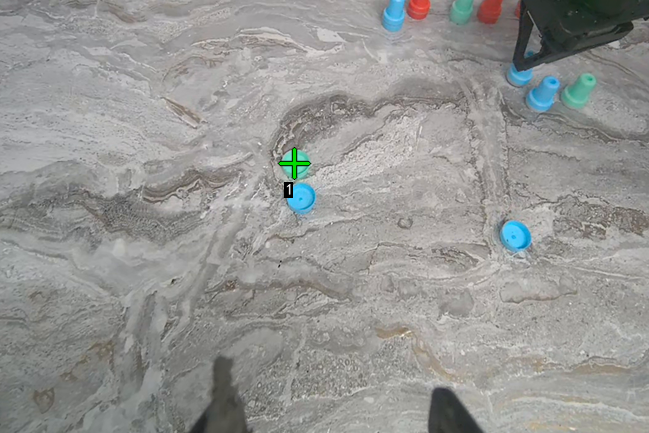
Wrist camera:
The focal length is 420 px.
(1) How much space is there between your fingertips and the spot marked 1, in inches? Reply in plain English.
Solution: About 12.2 inches straight-line.
